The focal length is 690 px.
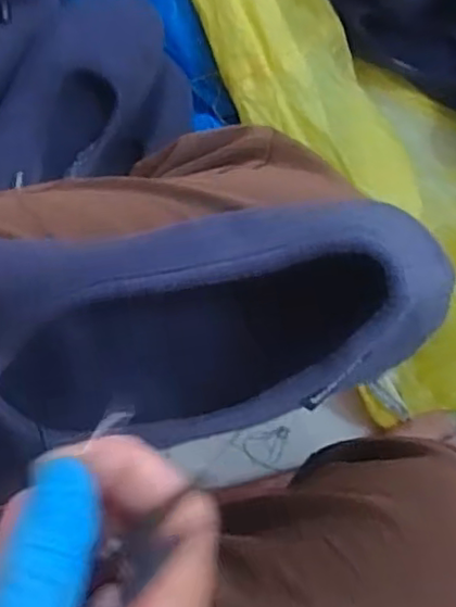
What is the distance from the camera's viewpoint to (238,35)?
0.606m

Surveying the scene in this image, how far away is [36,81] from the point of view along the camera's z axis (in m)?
0.522

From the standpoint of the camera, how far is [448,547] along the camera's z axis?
316 mm

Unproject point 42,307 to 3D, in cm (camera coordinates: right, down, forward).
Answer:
(-7.3, 0.0, 26.6)

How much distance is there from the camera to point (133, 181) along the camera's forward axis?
336 mm

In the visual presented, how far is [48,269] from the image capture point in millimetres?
268

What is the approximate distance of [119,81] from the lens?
540mm

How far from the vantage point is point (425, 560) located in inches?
12.42

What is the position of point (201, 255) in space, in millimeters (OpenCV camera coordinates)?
(-11, -19, 261)

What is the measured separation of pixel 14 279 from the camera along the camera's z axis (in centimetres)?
27.0

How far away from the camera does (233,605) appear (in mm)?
317
